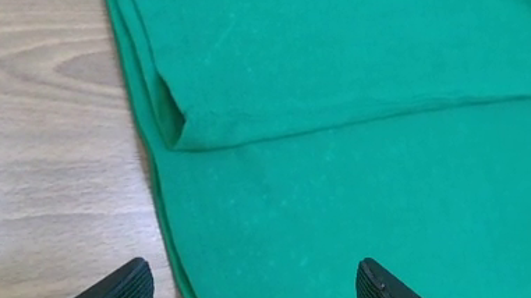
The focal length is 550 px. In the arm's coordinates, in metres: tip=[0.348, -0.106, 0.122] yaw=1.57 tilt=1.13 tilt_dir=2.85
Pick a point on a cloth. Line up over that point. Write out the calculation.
Cloth: at (470, 106)
Where the gripper would land: (130, 274)
Offset right in the picture: about 0.235 m
Offset up in the picture: about 0.119 m
Picture right, in the arm's axes = (cos(yaw), sin(yaw)) = (cos(1.57), sin(1.57)) = (0.001, 1.000)
Picture up, in the arm's axes = (-sin(yaw), cos(yaw)) = (-1.000, 0.001)
Move = offset right * picture right + offset up * picture up = 0.235 * (0.001, 1.000) + 0.119 * (-1.000, 0.001) = (-0.119, 0.235) m
Target = tip + move = (0.348, -0.106) + (-0.119, 0.235) = (0.229, 0.129) m
Length of the move = sqrt((-0.119)^2 + 0.235^2) = 0.263 m
Lined up already (within 0.02 m)? 0.263 >= 0.02, so no
